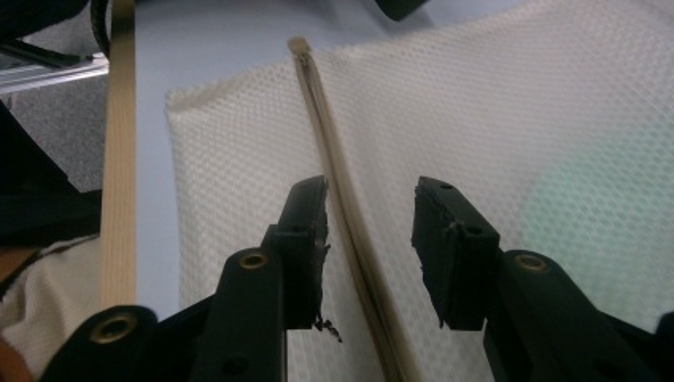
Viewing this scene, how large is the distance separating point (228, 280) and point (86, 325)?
2.3 centimetres

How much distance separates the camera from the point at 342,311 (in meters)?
0.129

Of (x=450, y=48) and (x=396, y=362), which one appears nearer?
(x=396, y=362)

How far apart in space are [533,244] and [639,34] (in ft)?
0.430

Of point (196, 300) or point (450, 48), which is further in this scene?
point (450, 48)

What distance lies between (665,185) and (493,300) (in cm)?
12.4

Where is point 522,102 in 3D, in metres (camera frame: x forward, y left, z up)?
(0.171, -0.092, 0.044)

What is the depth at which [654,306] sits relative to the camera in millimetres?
118

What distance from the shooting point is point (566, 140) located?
15.6cm

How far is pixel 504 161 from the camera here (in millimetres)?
157

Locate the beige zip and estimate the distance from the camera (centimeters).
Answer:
(350, 231), 14.2 centimeters

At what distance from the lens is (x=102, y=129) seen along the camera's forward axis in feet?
3.113

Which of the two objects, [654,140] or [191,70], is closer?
[654,140]

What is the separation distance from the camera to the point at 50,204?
0.273 m

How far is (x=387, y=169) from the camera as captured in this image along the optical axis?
0.515ft

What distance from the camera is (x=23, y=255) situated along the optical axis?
9.24 inches

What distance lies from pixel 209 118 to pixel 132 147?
57mm

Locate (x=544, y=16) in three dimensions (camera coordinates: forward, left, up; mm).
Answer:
(192, -117, 98)
